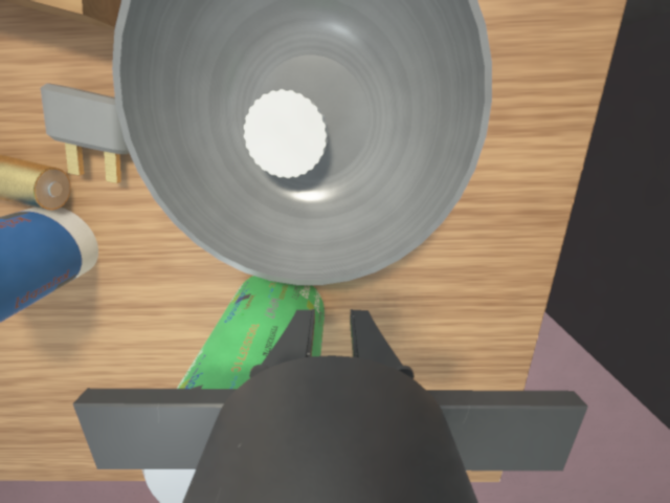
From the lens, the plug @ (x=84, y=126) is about 7 inches away.
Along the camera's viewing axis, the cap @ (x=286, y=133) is 6 inches out.
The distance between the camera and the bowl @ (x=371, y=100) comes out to 7 inches.
